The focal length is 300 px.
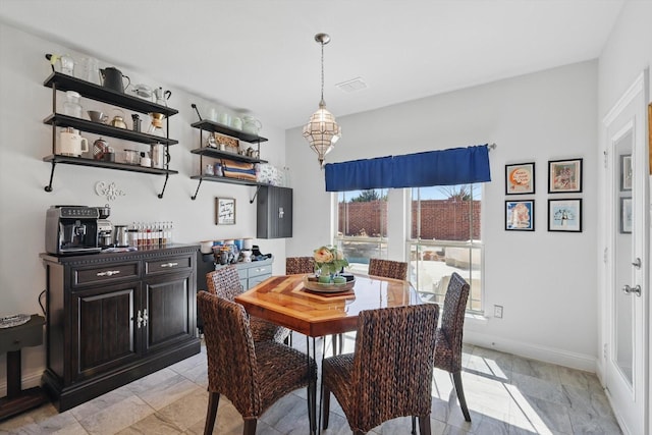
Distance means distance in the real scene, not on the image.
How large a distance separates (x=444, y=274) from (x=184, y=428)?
9.53 ft

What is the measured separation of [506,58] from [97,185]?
391 centimetres

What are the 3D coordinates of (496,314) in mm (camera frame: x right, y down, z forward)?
(1799, 1020, 3199)

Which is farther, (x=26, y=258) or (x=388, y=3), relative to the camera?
(x=26, y=258)

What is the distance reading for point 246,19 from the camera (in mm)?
2227

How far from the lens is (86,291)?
2312mm

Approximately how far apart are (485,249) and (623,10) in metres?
2.15

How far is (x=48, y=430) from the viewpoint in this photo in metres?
2.00

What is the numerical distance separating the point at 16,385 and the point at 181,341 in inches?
44.7

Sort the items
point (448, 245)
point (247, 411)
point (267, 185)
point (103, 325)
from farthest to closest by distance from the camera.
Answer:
point (267, 185), point (448, 245), point (103, 325), point (247, 411)

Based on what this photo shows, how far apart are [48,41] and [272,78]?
1.85 metres

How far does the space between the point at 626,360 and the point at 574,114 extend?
2090 mm

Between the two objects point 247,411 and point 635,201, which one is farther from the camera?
point 635,201

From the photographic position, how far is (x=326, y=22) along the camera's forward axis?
2248 mm

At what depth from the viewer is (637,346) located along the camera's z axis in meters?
1.82

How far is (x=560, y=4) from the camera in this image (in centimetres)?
206

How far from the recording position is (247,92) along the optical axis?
351 cm

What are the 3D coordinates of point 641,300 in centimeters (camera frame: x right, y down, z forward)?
(180, 47, 173)

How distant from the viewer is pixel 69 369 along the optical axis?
7.29ft

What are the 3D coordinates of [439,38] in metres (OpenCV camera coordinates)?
(0.91, -1.44, 2.43)

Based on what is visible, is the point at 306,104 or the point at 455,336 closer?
the point at 455,336

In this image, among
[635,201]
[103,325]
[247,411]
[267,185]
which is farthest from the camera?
[267,185]

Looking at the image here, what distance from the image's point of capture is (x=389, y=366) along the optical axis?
144 centimetres
